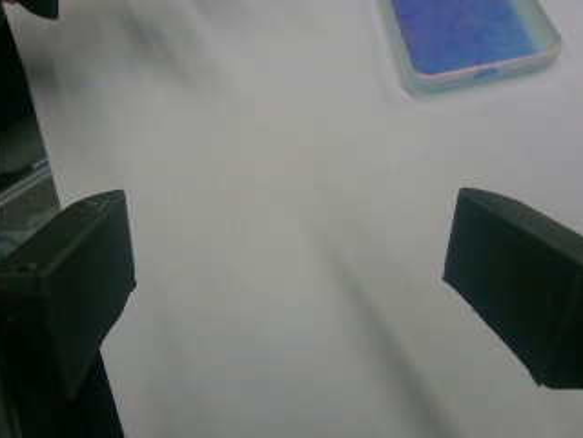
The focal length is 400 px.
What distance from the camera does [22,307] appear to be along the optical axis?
0.198 feet

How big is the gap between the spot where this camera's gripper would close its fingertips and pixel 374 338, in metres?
0.074

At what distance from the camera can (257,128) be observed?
0.761 ft

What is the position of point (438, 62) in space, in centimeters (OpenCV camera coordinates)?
(8.1, -8.6, 22.5)

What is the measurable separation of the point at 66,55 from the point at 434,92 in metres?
0.291

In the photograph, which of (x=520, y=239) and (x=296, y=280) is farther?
(x=296, y=280)

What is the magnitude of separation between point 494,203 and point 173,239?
0.159 meters

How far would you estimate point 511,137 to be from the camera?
194 millimetres

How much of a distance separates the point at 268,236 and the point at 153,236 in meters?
0.065

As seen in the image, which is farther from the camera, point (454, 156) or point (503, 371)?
point (454, 156)

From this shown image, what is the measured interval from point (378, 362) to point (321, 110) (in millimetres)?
138

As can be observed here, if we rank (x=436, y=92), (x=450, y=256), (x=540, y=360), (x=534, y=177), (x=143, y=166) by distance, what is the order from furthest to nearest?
(x=143, y=166) > (x=436, y=92) > (x=534, y=177) > (x=450, y=256) > (x=540, y=360)

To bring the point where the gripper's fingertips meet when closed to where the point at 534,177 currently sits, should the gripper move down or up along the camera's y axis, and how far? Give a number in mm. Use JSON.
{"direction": "up", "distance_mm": 25}

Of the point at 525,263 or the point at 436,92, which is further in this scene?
the point at 436,92

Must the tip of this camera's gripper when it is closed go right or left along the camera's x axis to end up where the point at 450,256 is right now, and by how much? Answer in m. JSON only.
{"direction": "right", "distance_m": 0.040}

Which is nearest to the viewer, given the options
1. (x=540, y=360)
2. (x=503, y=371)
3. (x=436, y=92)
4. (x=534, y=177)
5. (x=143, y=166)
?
(x=540, y=360)

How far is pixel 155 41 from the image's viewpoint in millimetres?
297

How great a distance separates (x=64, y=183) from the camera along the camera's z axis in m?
0.245

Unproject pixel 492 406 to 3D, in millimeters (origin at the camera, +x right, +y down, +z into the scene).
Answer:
(71, 66, 145)

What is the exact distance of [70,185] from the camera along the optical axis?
0.243m

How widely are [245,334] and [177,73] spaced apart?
191mm

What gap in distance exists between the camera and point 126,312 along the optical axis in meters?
0.193

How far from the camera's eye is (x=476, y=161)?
0.192m

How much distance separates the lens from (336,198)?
7.83 inches

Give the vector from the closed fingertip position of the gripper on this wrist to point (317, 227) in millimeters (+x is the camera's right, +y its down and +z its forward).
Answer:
(12, -2, 81)

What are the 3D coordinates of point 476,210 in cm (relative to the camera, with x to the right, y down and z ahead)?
(4.1, -0.2, 9.2)

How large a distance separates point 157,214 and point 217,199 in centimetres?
3.6
